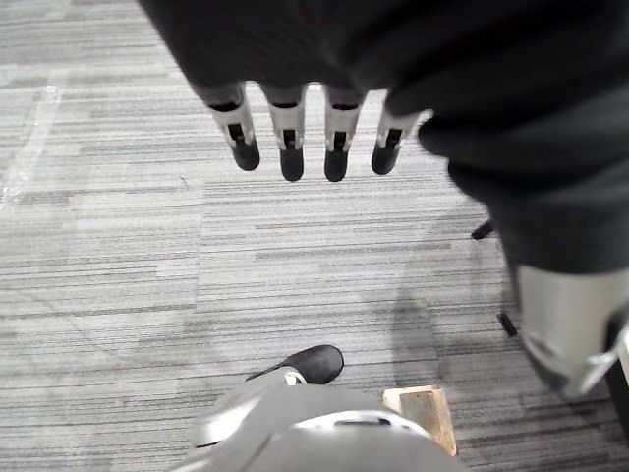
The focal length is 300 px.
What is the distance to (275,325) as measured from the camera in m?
0.518

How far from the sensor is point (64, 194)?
1.928ft

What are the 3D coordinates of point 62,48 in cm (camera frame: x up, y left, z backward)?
(47.9, 63.5, -71.7)

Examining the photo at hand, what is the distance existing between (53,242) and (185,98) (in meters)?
0.399

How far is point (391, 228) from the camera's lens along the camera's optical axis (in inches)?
23.27

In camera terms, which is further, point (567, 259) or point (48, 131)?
point (48, 131)

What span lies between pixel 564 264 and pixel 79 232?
0.715 m

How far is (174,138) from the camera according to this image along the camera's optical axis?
0.642 m

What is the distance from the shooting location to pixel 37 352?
0.496m

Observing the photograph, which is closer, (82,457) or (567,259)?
(567,259)

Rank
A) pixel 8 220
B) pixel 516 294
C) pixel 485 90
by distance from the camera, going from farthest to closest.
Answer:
pixel 8 220
pixel 516 294
pixel 485 90

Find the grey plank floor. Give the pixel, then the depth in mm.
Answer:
(118, 246), 558 mm

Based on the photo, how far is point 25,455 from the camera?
44.7 cm

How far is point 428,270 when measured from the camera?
56.0 centimetres

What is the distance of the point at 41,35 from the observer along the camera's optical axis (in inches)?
28.75

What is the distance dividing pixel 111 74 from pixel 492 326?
0.977 metres

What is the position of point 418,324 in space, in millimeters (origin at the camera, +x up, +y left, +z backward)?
(-141, -168, -525)

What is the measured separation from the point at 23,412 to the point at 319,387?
0.562 m
